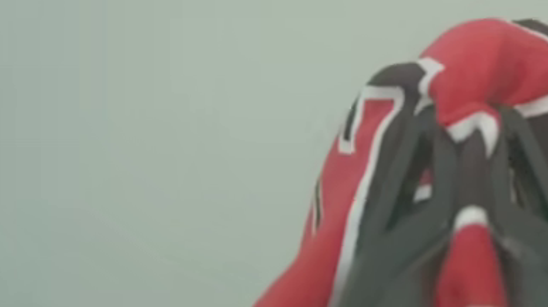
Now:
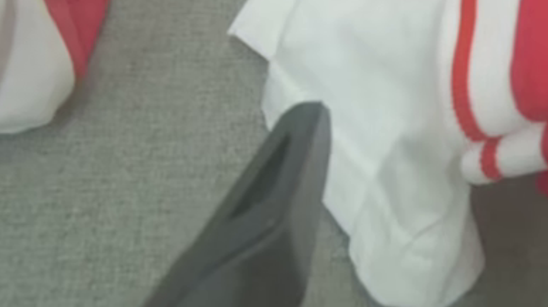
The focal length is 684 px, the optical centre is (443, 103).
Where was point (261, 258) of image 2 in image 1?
moved
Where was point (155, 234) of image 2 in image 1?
out of view
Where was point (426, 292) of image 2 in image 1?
out of view
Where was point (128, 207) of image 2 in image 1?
out of view
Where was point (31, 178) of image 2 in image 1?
out of view
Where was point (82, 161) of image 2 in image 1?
out of view
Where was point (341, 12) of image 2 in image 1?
out of view
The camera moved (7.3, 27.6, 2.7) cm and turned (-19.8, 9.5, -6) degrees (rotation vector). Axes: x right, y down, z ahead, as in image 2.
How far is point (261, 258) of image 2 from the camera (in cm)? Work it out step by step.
In image 1: it moved, so can't triangulate
Depth ≈ 7.8 cm
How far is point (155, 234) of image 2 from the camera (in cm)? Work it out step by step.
In image 1: out of view, so can't triangulate
Depth ≈ 16.4 cm
